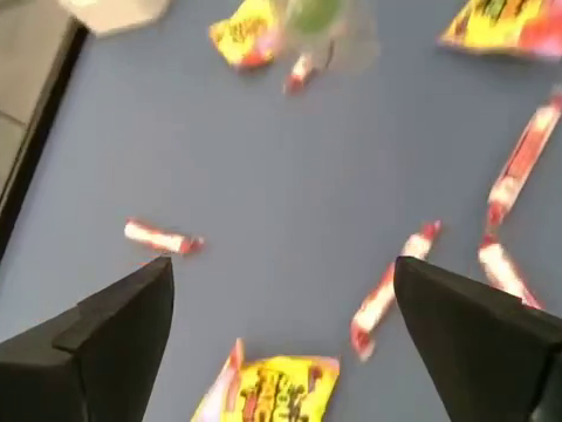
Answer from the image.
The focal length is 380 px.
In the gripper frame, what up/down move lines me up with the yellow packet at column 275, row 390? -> down 11.2 cm
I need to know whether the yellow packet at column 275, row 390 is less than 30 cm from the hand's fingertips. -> yes
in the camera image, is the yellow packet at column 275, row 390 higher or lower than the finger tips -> lower
